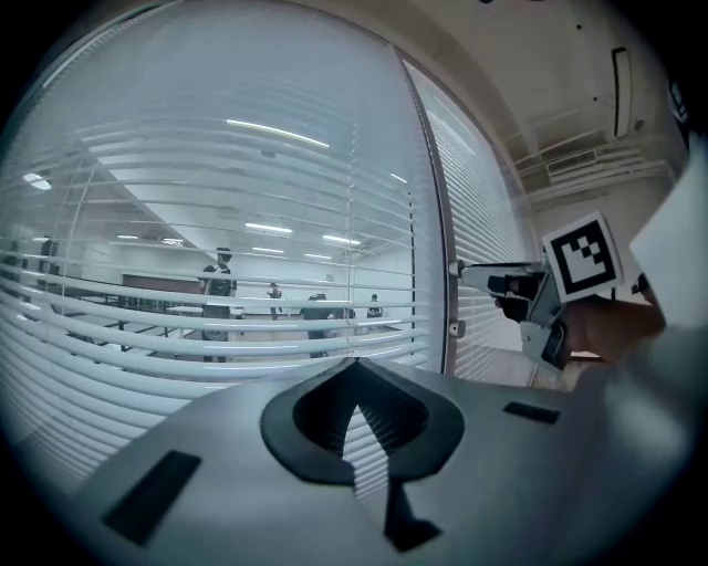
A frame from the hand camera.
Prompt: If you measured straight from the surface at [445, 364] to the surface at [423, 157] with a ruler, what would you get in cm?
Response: About 37.0 cm.

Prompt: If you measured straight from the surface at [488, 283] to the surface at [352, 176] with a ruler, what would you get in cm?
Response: About 21.7 cm.

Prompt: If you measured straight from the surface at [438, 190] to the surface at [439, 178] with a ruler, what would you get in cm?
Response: About 3.1 cm.

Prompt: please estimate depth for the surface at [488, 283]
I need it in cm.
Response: It's about 16.9 cm away.

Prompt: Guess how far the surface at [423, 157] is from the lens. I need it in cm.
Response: The depth is 26.1 cm.

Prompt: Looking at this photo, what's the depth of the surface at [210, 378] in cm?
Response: It's 10.8 cm away.

